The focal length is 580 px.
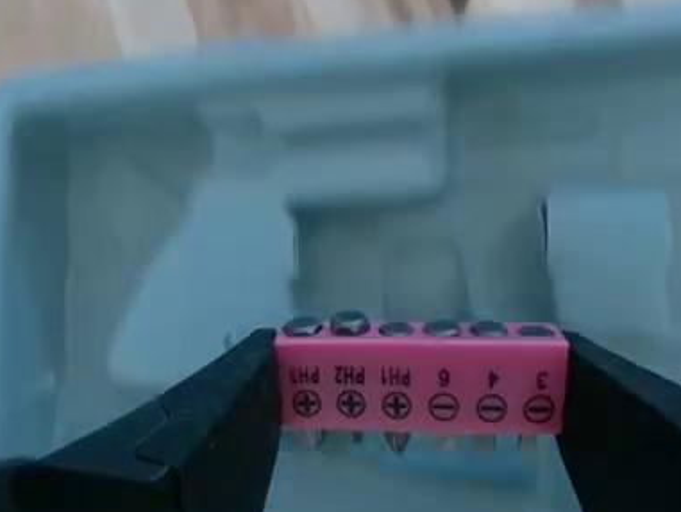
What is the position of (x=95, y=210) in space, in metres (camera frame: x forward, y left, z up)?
(0.138, 0.058, 0.011)

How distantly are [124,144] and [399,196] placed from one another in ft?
0.219

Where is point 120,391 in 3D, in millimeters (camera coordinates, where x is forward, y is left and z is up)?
(131, 50, -31)

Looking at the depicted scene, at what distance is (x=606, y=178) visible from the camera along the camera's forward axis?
12.2cm

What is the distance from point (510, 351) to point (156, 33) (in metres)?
0.117

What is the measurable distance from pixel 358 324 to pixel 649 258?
6.4cm

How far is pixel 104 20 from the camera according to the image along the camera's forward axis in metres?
0.150

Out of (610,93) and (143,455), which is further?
(610,93)

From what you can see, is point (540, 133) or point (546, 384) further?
point (540, 133)

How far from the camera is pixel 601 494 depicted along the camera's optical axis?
83 millimetres

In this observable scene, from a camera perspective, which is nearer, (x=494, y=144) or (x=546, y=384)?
(x=546, y=384)

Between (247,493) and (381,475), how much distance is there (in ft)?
0.154

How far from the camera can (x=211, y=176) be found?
131 millimetres

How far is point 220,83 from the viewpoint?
0.128 metres

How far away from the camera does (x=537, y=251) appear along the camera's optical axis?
0.405 ft

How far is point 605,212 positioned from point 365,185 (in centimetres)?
5.0

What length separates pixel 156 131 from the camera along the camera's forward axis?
13.7cm

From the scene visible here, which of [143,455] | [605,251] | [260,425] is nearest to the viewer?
[143,455]

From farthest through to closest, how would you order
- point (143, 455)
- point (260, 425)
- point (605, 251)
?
point (605, 251), point (260, 425), point (143, 455)

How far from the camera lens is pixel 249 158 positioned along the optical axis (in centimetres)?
13.0

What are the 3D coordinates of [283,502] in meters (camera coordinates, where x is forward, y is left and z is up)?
(0.120, 0.012, -0.051)

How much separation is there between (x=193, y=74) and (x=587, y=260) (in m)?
0.093

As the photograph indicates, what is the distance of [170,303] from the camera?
0.421 feet
